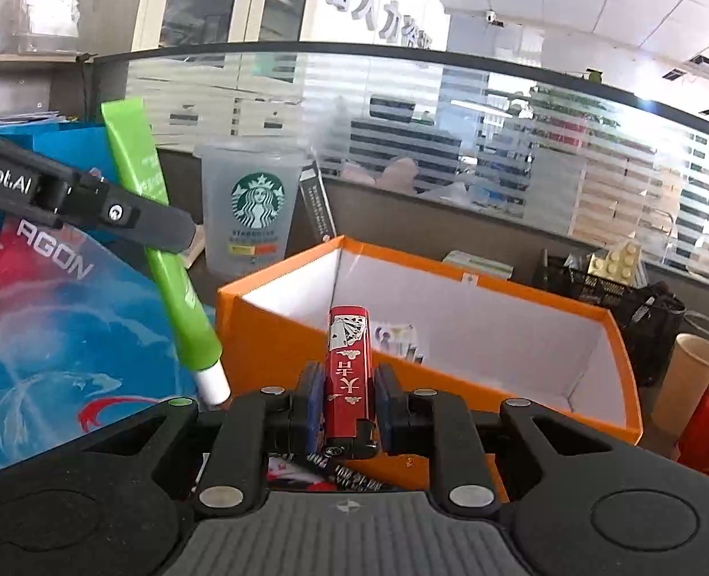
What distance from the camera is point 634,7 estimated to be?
8.213 ft

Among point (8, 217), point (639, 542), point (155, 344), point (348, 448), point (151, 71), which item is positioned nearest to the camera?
point (639, 542)

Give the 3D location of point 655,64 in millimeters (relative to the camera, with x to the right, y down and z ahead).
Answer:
(3653, -2631, 3633)

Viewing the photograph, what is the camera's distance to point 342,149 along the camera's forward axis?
632 mm

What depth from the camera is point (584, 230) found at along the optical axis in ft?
1.692

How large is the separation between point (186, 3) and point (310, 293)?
999 mm

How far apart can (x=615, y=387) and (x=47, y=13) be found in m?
1.275

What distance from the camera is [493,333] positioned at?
40.0cm

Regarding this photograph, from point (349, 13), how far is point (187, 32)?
1.804 meters

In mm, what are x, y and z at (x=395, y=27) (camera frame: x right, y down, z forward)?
(356, -2159, 3048)

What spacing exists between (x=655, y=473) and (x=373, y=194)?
59.5 cm

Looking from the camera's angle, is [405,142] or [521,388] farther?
[405,142]

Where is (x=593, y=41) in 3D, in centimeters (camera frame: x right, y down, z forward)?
(283.9, -284.8, 379.7)

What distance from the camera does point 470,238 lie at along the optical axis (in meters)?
0.580

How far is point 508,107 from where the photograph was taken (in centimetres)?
51.3

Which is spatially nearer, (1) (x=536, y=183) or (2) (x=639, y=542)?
(2) (x=639, y=542)

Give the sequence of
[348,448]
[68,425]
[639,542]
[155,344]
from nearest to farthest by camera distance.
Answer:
[639,542] → [348,448] → [68,425] → [155,344]

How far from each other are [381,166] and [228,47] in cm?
37.4

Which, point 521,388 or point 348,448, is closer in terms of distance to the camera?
point 348,448

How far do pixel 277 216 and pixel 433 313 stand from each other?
0.239 meters

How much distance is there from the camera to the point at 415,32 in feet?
11.299

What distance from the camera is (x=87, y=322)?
1.260 feet

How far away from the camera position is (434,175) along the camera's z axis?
23.00 inches
